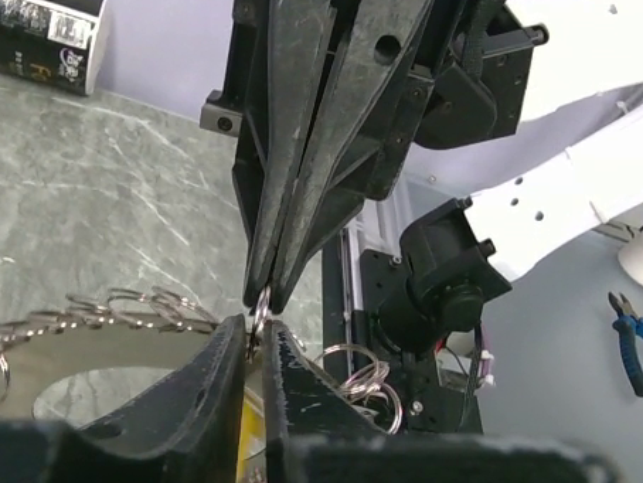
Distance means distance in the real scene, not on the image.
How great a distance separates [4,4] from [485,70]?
0.45 meters

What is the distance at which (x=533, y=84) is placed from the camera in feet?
1.00

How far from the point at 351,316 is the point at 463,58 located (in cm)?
32.7

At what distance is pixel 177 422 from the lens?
0.262 feet

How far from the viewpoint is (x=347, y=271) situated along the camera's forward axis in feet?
1.93

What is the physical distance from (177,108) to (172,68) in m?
0.05

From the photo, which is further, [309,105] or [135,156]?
[135,156]

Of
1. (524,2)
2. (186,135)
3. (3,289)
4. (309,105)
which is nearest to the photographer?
(309,105)

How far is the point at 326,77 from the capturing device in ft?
0.53

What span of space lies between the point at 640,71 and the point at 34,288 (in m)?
0.43

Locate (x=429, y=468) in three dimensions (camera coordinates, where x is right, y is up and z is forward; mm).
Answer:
(6, -13, 32)

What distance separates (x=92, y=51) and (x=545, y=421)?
0.58 meters

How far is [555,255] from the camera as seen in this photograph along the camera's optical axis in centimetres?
77.6

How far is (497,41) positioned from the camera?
282mm

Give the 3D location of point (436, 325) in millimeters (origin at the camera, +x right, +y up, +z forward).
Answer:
(99, -72, 485)

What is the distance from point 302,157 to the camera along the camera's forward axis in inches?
6.10

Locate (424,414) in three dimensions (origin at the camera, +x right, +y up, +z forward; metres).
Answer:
(0.090, -0.153, 0.491)

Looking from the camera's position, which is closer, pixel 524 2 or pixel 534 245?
pixel 524 2

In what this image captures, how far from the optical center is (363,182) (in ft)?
0.67

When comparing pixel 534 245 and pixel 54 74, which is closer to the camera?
pixel 534 245

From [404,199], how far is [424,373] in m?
0.26

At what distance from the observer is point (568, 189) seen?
1.357ft

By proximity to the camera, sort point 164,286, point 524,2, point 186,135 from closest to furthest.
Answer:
point 524,2 < point 164,286 < point 186,135
